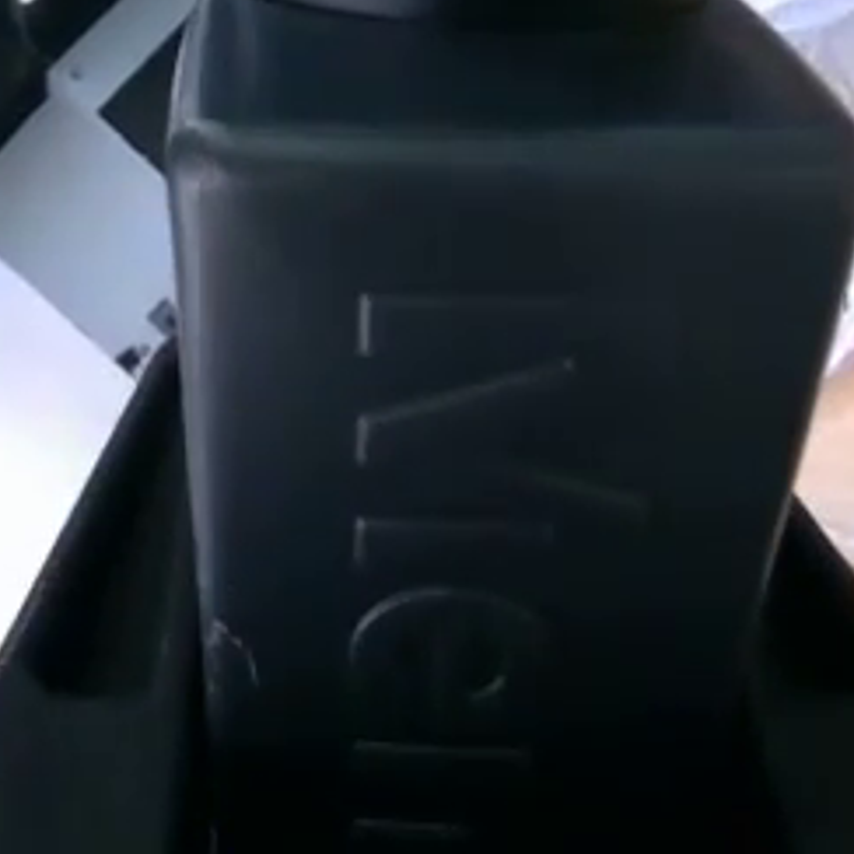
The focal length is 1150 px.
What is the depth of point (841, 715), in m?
0.079
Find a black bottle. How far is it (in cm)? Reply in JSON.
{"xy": [523, 159], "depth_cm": 5.6}
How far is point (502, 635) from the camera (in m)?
0.072
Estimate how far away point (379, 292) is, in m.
0.059
